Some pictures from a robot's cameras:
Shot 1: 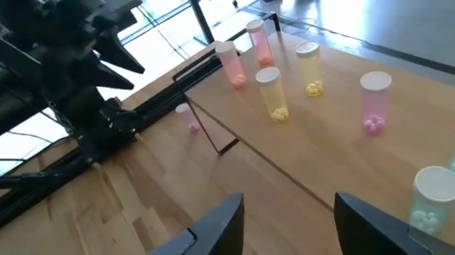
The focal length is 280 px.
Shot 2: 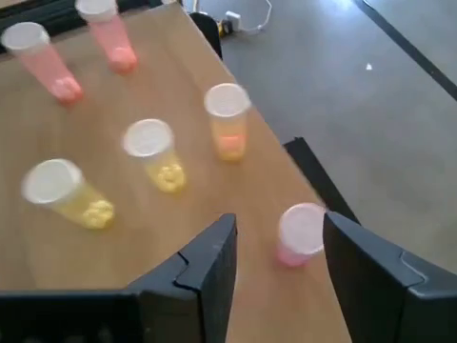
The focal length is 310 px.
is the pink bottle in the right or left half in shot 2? left
